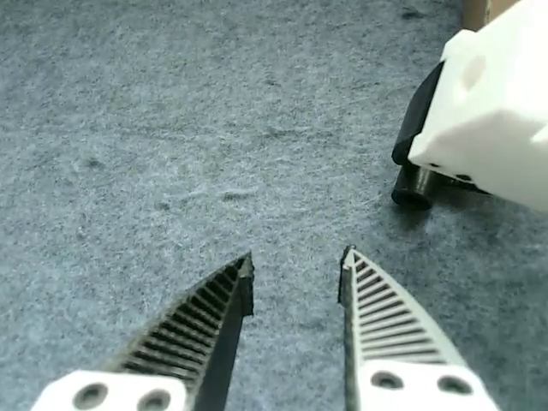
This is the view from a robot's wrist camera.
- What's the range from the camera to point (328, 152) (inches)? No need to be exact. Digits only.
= 8
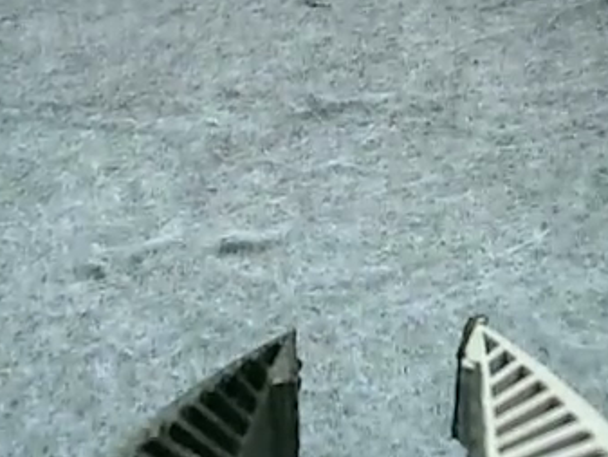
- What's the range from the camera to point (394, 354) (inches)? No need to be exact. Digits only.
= 7
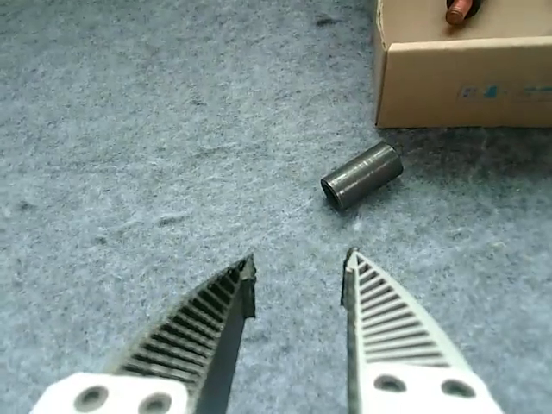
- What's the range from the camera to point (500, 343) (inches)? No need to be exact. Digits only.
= 6
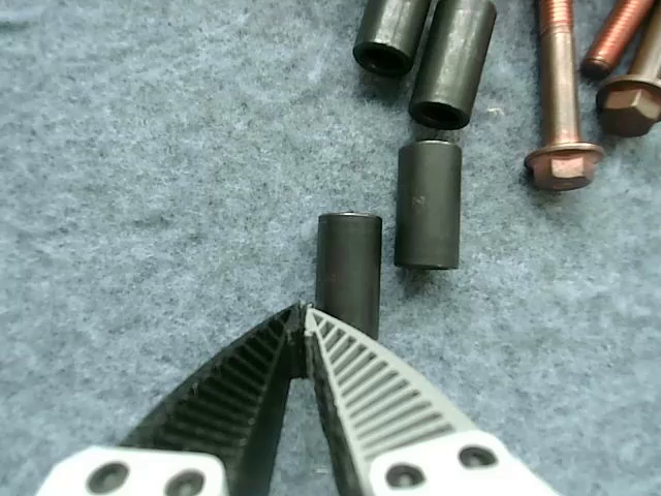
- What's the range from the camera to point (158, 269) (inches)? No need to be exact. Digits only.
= 5
